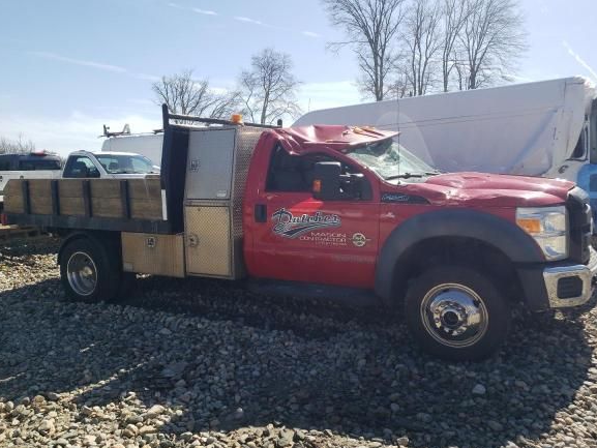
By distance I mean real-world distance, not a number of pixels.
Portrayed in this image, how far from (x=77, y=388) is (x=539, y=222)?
13.0 ft

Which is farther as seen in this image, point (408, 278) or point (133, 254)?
point (133, 254)

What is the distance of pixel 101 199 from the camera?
6.08 metres

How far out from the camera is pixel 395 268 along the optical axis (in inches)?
173

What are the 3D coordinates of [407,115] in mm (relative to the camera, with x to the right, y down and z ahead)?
(2304, -2303, 10575)

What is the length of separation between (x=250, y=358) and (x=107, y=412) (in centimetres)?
128

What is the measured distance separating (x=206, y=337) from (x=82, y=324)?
1.60 metres

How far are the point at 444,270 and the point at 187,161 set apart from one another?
3.07 m

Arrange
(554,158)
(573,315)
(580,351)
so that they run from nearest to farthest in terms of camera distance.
(580,351) → (573,315) → (554,158)

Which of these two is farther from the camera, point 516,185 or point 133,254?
point 133,254

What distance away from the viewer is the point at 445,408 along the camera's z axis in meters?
3.53

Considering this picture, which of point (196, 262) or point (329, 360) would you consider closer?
point (329, 360)

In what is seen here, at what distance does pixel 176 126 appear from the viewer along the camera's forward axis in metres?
5.55

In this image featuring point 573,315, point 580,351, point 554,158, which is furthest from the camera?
point 554,158

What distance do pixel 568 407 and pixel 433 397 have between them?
3.02 feet

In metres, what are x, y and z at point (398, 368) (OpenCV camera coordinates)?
(0.83, 1.20, 4.11)

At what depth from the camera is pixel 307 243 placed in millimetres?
4868

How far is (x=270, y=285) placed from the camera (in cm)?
516

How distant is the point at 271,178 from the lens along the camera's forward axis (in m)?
5.14

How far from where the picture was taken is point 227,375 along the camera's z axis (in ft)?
13.6

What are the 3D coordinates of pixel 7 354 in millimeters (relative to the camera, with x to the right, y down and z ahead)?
(-2795, 1254, 4840)

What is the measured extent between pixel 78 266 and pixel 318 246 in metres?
3.49

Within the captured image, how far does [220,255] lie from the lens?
5.37 metres
